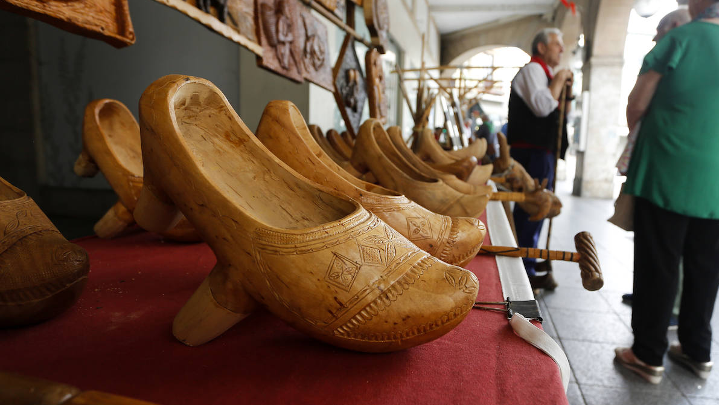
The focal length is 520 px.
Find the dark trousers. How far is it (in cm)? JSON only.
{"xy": [663, 278], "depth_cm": 187.4}
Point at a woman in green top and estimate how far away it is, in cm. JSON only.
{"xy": [692, 159], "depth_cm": 174.7}
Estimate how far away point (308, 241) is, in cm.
74.2
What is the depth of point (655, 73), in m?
1.79
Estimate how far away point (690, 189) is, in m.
1.76
